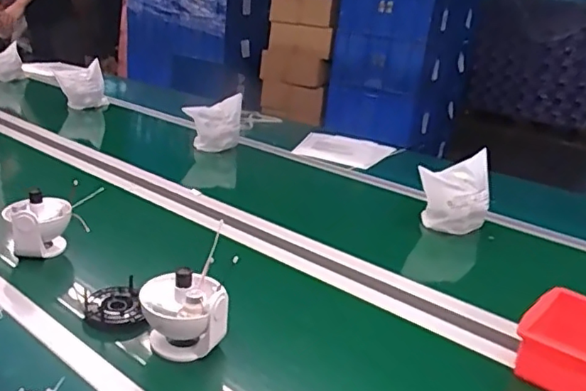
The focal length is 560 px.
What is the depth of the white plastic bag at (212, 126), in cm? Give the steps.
Endpoints: (182, 111), (242, 95)
Physical span ≈ 18.8 cm
Span in the image = √((242 - 182)² + (111 - 95)²) = 62 px
Depth = focal length × physical span / span in the image = 560 × 18.8 / 62 = 169.8 cm
